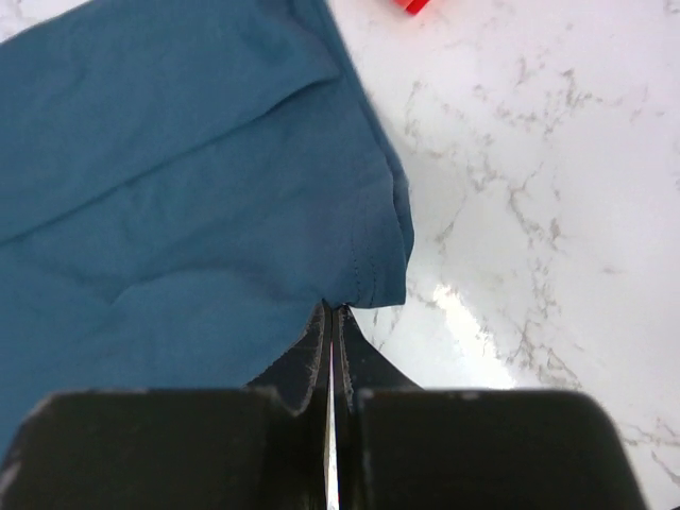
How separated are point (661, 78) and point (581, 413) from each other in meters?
0.306

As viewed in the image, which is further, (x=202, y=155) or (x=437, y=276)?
(x=202, y=155)

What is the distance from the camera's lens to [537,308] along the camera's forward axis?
9.98 inches

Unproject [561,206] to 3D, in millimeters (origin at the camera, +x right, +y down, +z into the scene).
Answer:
(138, -31, 254)

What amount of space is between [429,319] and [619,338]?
0.112 m

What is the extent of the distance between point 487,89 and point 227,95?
17.2 cm

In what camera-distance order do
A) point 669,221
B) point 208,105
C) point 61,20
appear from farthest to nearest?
1. point 61,20
2. point 208,105
3. point 669,221

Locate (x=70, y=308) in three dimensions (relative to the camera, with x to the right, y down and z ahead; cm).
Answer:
(-19.0, 3.7, 29.2)

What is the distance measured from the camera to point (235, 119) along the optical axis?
0.921ft

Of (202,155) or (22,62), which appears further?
(22,62)

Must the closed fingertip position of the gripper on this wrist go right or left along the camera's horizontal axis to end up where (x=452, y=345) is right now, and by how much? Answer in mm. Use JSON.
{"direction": "right", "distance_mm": 73}

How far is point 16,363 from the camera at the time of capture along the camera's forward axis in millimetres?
295

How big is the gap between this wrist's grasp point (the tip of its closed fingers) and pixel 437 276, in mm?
132

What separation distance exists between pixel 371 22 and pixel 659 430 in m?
0.310

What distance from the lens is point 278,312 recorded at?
0.267 metres

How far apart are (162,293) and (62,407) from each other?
0.874 feet

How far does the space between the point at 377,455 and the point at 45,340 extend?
13.40 inches

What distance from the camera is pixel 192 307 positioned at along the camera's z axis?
277mm

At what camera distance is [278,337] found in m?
0.267

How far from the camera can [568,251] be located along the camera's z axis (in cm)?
25.3

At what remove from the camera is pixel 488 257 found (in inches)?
10.21

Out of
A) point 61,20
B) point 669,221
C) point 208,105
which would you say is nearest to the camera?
point 669,221

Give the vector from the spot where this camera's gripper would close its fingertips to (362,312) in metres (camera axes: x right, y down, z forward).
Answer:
(0.018, 0.016, 0.120)

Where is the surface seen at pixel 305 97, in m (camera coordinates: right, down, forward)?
(-0.022, -0.107, 0.279)

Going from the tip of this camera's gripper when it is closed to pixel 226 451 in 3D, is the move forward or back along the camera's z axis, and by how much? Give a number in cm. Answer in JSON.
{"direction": "back", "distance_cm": 11.8}

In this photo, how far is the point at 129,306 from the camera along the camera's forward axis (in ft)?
0.935
